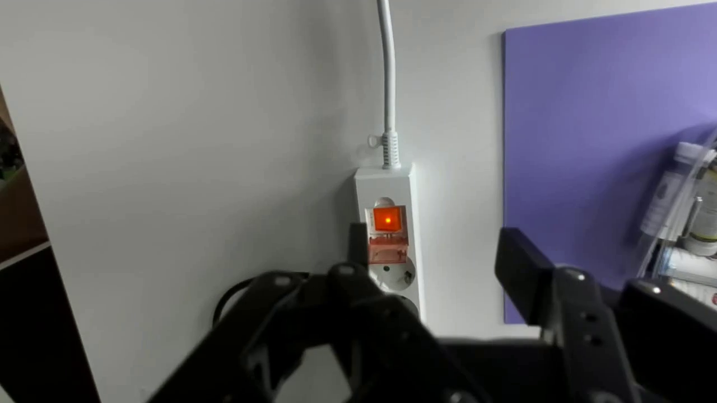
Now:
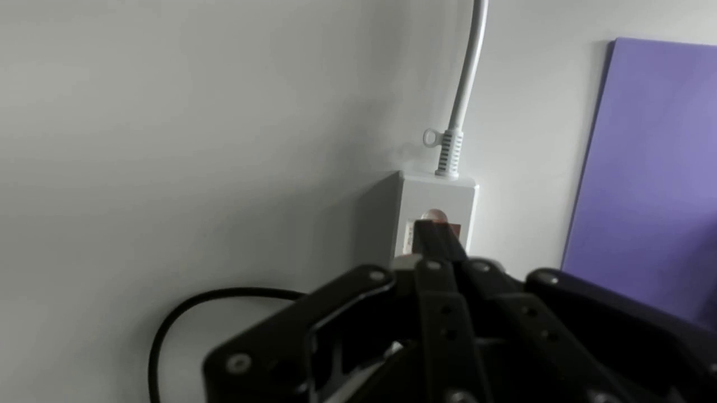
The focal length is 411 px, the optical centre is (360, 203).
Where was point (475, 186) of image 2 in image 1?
[409, 174]
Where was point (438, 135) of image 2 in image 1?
[378, 138]
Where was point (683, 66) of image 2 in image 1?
[567, 40]
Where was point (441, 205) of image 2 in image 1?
[387, 193]
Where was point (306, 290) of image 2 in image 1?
[306, 270]
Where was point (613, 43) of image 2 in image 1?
[504, 34]
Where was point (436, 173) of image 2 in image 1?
[382, 168]
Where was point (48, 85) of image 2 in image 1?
[90, 153]
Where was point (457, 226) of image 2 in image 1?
[403, 206]
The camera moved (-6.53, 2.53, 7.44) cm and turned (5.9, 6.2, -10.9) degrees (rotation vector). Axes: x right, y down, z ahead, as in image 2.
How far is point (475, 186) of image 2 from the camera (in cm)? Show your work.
Match in image 1: (409, 174)
Lens distortion: small
Without the rotation = (409, 174) rotated by (-5.9, -6.2, 10.9) degrees = (365, 222)
Parallax in x = 365 - 475 = -110 px
Pixels from centre = 365 - 360 = 5 px
Depth = (focal length · move right - pixels from centre · move ahead) / parallax = (411 · (-6.53) - 5 · 7.44) / (-110) = (-2683.83 - 37.2) / (-110) = -2721.03 / (-110) = 24.7 cm
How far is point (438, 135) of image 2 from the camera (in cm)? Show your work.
Match in image 1: (378, 138)
Lens distortion: small
Without the rotation = (378, 138) rotated by (-5.9, -6.2, 10.9) degrees = (342, 181)
Parallax in x = 342 - 438 = -96 px
Pixels from centre = 342 - 360 = -18 px
Depth = (focal length · move right - pixels from centre · move ahead) / parallax = (411 · (-6.53) - (-18) · 7.44) / (-96) = (-2683.83 - (-133.92)) / (-96) = -2549.91 / (-96) = 26.6 cm
